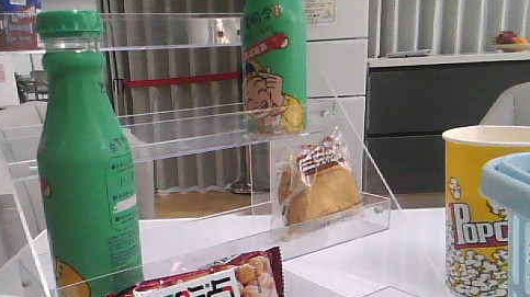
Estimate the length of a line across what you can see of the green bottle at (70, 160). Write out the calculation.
Physical span ~ 6.4 cm
Endpoints: (37, 164), (132, 153)
Span in the image = sqrt((132 - 37)**2 + (164 - 153)**2) = 96 px
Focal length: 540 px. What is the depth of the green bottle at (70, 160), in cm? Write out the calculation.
Depth = focal length * physical span / span in the image = 540 * 6.4 / 96 = 36.0 cm
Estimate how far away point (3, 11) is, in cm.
43.9
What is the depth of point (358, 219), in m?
0.522
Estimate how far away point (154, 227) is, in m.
0.894
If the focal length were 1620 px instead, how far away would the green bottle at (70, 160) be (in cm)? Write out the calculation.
Depth = focal length * physical span / span in the image = 1620 * 6.4 / 96 = 108.0 cm
